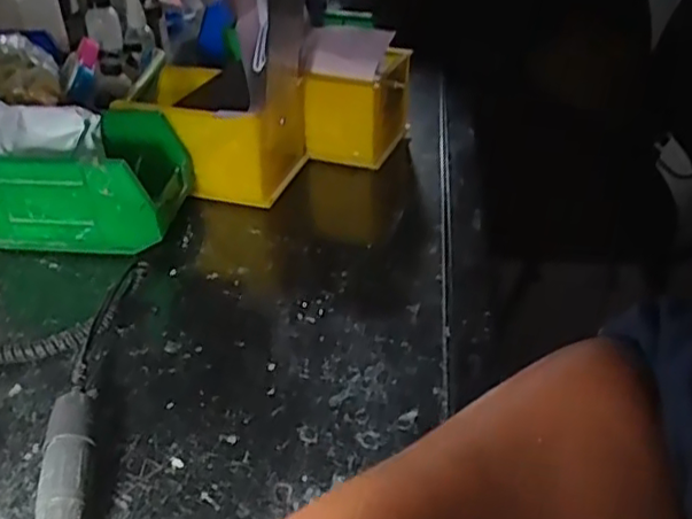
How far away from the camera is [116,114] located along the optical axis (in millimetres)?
639

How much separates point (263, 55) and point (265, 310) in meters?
0.20

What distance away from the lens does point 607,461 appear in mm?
306

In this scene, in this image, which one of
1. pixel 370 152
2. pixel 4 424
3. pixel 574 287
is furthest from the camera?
pixel 574 287

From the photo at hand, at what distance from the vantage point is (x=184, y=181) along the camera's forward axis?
2.099 ft

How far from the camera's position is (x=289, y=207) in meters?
0.66

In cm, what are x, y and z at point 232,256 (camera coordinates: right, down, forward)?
(-9.5, -0.2, 60.4)

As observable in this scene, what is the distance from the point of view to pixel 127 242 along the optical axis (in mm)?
589

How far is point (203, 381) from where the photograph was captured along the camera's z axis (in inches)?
18.66

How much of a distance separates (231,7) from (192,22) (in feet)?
1.16

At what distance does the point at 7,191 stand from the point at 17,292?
0.277 ft

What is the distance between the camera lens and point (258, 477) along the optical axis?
413mm

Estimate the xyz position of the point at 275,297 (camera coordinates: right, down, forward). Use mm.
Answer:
(-53, 29, 545)

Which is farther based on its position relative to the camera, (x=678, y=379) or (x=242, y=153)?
(x=242, y=153)

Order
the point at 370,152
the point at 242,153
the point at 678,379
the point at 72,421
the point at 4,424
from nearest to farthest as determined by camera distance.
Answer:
the point at 678,379, the point at 72,421, the point at 4,424, the point at 242,153, the point at 370,152

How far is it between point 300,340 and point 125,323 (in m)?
0.13

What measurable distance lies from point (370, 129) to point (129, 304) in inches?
12.76

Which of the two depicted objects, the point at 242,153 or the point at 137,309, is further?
the point at 242,153

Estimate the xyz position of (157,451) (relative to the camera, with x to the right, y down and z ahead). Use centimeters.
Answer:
(-11.2, 11.5, 43.0)

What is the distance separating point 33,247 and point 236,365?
23.9cm

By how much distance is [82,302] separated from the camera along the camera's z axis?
55.5cm

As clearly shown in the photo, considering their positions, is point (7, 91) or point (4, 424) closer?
point (4, 424)

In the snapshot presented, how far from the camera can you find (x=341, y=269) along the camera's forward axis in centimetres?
57.3
